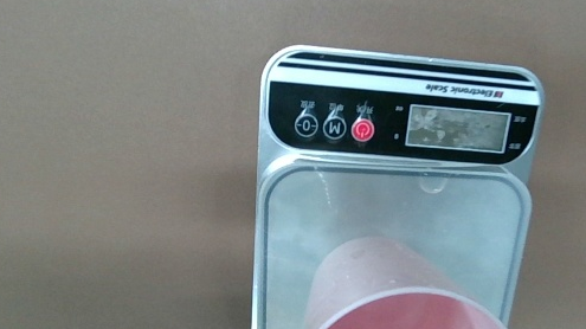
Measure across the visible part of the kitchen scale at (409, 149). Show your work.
Physical size ≈ 14.3 cm
Edges: (257, 215), (527, 225)
Apparent size = √((527 - 257)² + (225 - 215)²) = 270 px
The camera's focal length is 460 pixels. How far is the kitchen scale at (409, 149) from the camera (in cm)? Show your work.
Distance from the camera = focal length · physical size / apparent size = 460 · 14.3 / 270 = 24.4 cm
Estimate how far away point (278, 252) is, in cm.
24.2
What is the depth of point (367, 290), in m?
0.15
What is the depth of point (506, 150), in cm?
24.6
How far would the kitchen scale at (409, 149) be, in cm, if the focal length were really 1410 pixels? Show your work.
Distance from the camera = focal length · physical size / apparent size = 1410 · 14.3 / 270 = 74.7 cm
